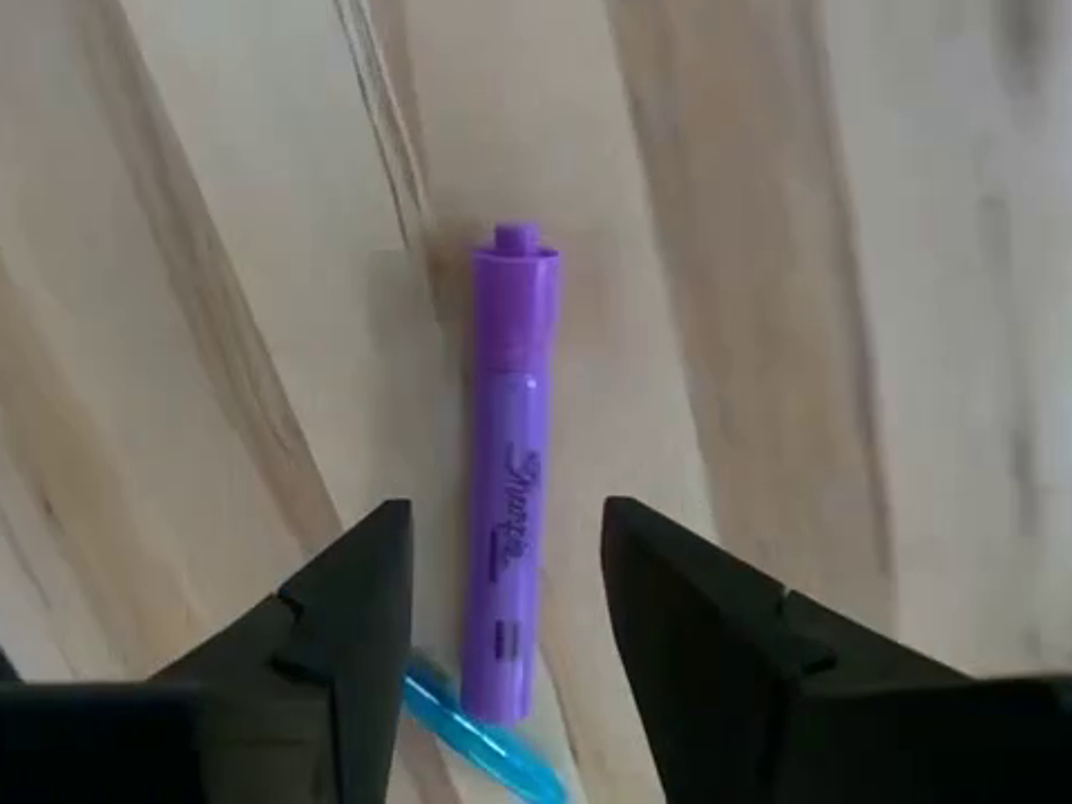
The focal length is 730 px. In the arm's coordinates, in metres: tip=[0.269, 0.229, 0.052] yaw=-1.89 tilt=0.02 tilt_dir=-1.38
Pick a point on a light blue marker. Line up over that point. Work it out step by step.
Light blue marker: at (479, 738)
Going straight down, the gripper lands at: (490, 414)
Gap right in the picture ≈ -0.001 m
Gap up in the picture ≈ -0.094 m
Picture right, in the arm's axes = (cos(yaw), sin(yaw)) = (cos(-1.89), sin(-1.89)) = (-0.314, -0.949)
Picture up, in the arm's axes = (-sin(yaw), cos(yaw)) = (0.949, -0.314)
Move = gap right × picture right + gap up × picture up = -0.001 × (-0.314, -0.949) + (-0.094) × (0.949, -0.314) = (-0.089, 0.030) m
Target = tip + move = (0.269, 0.229) + (-0.089, 0.030) = (0.180, 0.259) m
Length of the move = √((-0.089)² + 0.030²) = 0.094 m
Lined up to begin with (within 0.02 m)? 0.094 ≥ 0.02, so no
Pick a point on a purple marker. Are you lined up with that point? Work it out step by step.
Purple marker: at (510, 483)
Going straight down, the gripper lands at: (490, 414)
Gap right in the picture ≈ 0.004 m
Gap up in the picture ≈ -0.016 m
Picture right, in the arm's axes = (cos(yaw), sin(yaw)) = (cos(-1.89), sin(-1.89)) = (-0.314, -0.949)
Picture up, in the arm's axes = (-sin(yaw), cos(yaw)) = (0.949, -0.314)
Move = gap right × picture right + gap up × picture up = 0.004 × (-0.314, -0.949) + (-0.016) × (0.949, -0.314) = (-0.016, 0.001) m
Target = tip + move = (0.269, 0.229) + (-0.016, 0.001) = (0.253, 0.230) m
Length of the move = √((-0.016)² + 0.001²) = 0.016 m
Lined up (within 0.02 m)? 0.016 < 0.02, so yes
